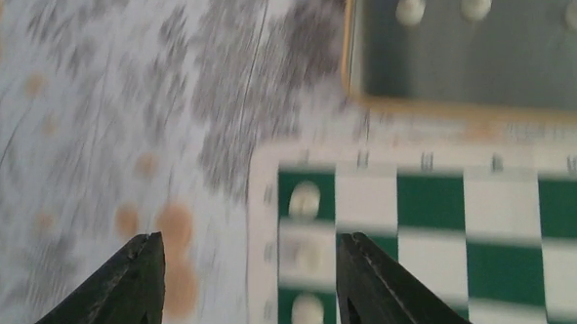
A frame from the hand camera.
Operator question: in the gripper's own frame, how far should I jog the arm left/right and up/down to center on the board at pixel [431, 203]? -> Right by 10.9 centimetres, down by 8.8 centimetres
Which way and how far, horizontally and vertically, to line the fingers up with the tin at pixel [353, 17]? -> Right by 6.9 centimetres, up by 0.7 centimetres
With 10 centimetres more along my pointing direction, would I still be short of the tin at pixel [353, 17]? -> Yes
